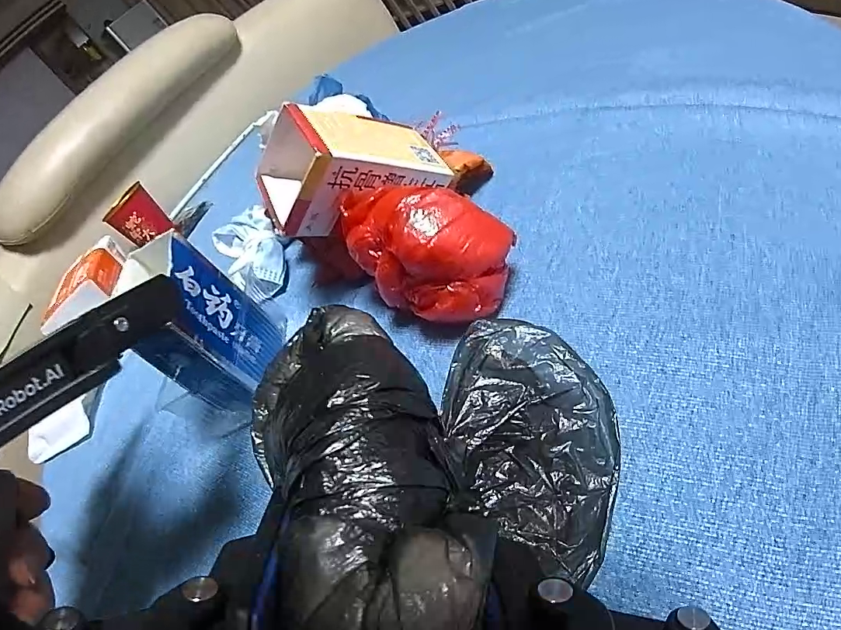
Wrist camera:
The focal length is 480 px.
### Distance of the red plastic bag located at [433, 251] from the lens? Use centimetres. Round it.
The camera is 18 cm from the red plastic bag located at [433, 251].

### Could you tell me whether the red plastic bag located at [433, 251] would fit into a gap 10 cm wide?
Yes.

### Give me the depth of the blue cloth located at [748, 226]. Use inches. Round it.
Close to 6 in.

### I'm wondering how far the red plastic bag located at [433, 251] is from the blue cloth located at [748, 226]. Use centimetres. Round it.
Estimated: 14 cm.

